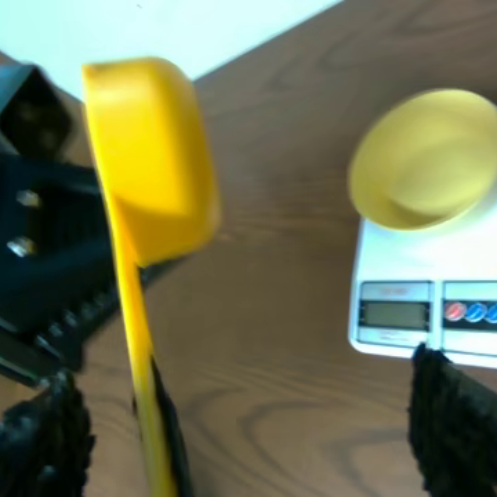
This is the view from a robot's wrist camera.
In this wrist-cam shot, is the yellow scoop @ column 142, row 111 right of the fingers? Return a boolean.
False
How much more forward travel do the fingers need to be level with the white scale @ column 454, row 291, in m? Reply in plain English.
The axial distance from the jaws to the white scale @ column 454, row 291 is 0.229 metres.
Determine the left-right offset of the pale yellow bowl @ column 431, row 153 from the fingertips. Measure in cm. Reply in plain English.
The horizontal offset in the image from the tool tip to the pale yellow bowl @ column 431, row 153 is 16.7 centimetres right.
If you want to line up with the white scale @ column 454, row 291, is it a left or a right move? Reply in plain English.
Relative to my fingers, the white scale @ column 454, row 291 is on my right.
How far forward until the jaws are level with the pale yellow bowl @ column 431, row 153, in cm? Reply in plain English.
The fingertips would draw level with the pale yellow bowl @ column 431, row 153 after a forward move of 30.6 centimetres.
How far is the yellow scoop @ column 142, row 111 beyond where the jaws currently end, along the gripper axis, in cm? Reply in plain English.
Moving straight along its axis, the tool tip reaches the level of the yellow scoop @ column 142, row 111 after 4.3 centimetres.
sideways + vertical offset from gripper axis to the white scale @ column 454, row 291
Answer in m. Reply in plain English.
To line the gripper up with the white scale @ column 454, row 291 in its own frame, it should move 0.171 metres right and 0.105 metres down.
